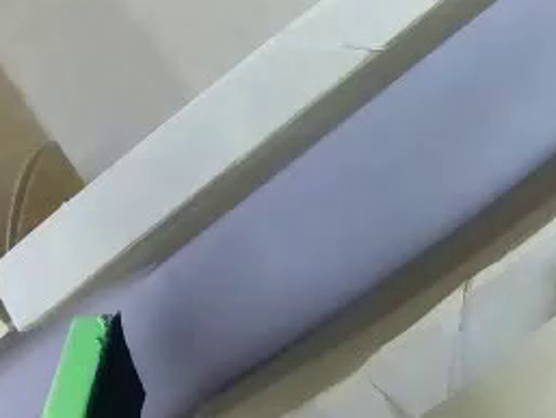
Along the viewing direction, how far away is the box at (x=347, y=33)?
~6.1 in

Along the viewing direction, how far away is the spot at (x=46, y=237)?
~6.5 in

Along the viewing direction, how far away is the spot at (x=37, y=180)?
~9.0 in

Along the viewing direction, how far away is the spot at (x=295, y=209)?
~9.7 in

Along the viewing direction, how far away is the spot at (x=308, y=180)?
~9.6 in

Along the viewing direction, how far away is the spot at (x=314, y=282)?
~9.7 in

